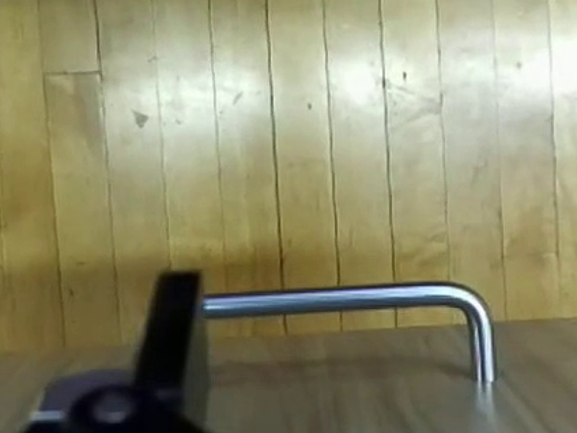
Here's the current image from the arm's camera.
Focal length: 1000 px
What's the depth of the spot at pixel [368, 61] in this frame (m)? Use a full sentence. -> The spot at pixel [368, 61] appears at a camera distance of 0.984 metres.
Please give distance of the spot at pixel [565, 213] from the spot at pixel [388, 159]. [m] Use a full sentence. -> The vector from the spot at pixel [565, 213] to the spot at pixel [388, 159] has a length of 0.189 metres.
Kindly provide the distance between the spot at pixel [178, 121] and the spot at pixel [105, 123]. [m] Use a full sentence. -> The estimated distance from the spot at pixel [105, 123] to the spot at pixel [178, 121] is 0.072 metres.
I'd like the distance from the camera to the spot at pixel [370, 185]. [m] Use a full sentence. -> In this image, the depth of the spot at pixel [370, 185] is roughly 1.000 metres.
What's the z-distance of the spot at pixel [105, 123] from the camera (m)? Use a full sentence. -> The camera sees the spot at pixel [105, 123] at a depth of 0.984 metres.
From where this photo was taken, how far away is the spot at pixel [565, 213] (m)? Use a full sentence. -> Seen from the camera, the spot at pixel [565, 213] lies at a depth of 1.012 metres.
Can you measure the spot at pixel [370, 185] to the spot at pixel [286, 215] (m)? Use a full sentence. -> As the crow flies, the spot at pixel [370, 185] to the spot at pixel [286, 215] is 0.090 metres.
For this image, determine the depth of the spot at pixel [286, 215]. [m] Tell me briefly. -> The depth of the spot at pixel [286, 215] is 1.002 metres.
